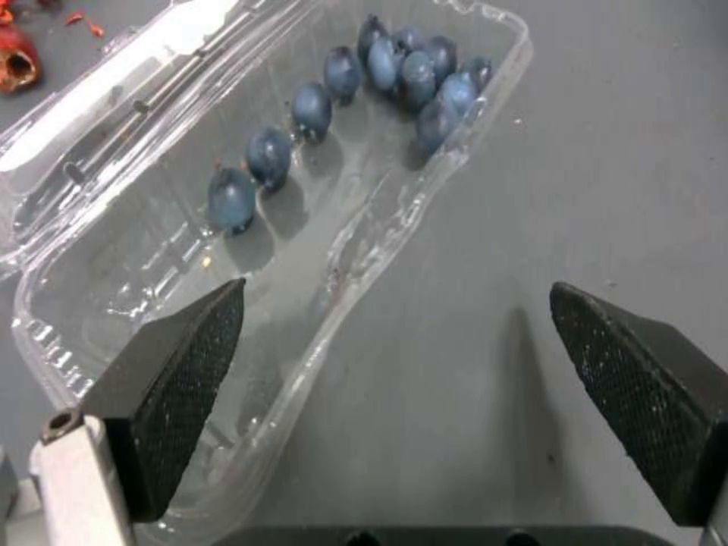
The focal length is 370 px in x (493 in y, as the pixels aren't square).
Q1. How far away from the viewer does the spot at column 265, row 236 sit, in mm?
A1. 155 millimeters from the camera.

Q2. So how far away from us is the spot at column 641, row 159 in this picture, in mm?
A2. Maybe 165 millimeters.

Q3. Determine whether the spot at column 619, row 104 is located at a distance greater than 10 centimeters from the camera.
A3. yes

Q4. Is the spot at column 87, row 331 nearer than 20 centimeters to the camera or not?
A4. yes

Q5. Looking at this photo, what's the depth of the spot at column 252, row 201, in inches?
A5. It's about 5.9 inches away.

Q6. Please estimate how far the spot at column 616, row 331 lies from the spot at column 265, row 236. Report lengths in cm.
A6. 12.4 centimeters

